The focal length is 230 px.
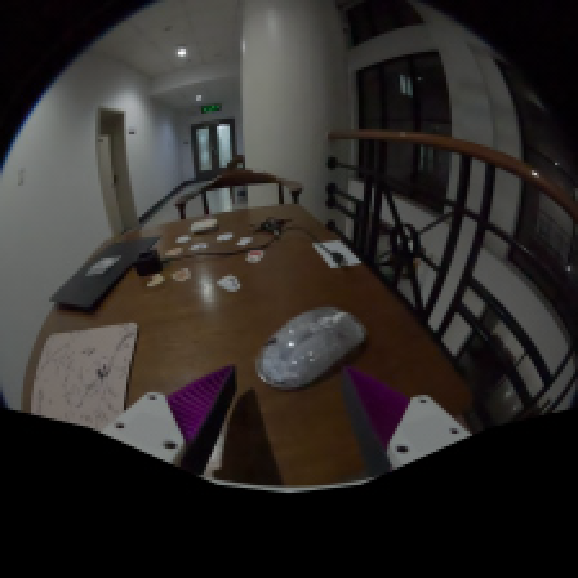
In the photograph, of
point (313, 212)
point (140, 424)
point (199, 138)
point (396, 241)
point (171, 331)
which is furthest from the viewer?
point (199, 138)

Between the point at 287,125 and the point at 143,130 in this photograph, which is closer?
the point at 287,125

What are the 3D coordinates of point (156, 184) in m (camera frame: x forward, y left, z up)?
(3.884, 2.895, 2.250)

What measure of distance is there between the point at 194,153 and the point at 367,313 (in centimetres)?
723.9

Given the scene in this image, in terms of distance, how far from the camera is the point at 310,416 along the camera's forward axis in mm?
178

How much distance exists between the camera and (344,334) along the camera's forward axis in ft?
0.77

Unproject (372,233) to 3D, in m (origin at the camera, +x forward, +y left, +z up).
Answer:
(1.098, -0.434, 0.284)

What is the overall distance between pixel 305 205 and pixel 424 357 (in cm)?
148.7

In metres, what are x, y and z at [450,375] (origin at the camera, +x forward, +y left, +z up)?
(0.192, -0.182, -0.099)

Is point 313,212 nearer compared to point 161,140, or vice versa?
point 313,212

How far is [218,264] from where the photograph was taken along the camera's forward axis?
400 millimetres

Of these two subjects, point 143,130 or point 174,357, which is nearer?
point 174,357

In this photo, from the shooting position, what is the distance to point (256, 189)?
5.649ft

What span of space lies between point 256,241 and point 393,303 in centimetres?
30.6

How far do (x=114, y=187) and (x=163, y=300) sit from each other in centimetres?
379.4

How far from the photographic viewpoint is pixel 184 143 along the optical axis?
5.17 m

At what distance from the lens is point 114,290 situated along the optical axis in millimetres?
343

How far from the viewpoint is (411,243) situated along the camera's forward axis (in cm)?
84.5

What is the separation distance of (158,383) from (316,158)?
1.53m

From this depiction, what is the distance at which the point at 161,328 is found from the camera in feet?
0.87

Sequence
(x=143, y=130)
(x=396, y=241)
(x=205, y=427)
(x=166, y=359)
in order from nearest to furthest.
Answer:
(x=205, y=427)
(x=166, y=359)
(x=396, y=241)
(x=143, y=130)

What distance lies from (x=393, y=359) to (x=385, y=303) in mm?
100

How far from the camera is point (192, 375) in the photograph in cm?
21.2
